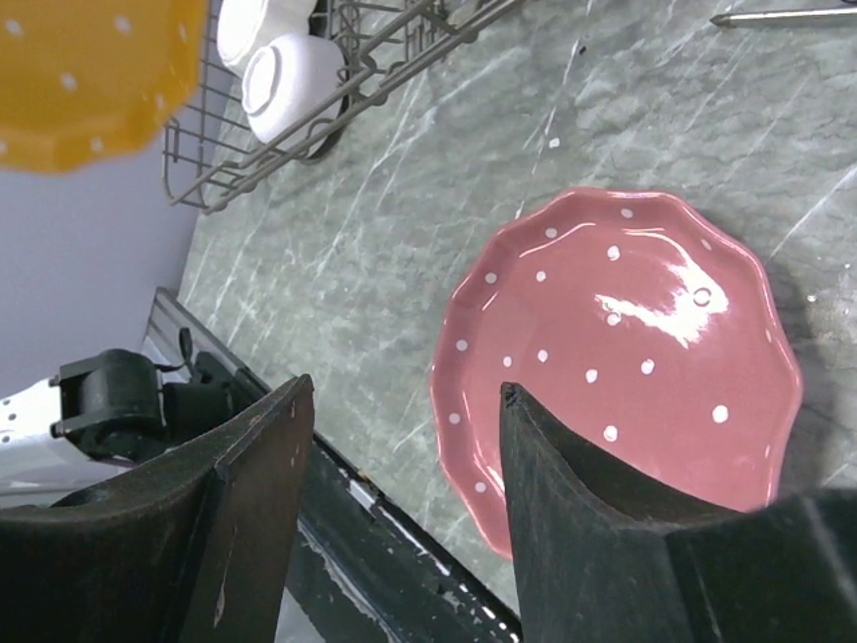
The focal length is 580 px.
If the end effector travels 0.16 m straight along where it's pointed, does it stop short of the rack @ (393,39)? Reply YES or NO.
YES
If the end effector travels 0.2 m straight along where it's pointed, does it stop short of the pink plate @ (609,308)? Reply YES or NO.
NO
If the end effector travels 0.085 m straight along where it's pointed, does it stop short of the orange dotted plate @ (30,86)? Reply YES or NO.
YES
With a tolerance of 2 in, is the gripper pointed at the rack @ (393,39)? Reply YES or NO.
NO
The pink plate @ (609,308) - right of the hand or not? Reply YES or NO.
YES
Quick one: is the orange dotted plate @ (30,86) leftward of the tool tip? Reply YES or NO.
YES
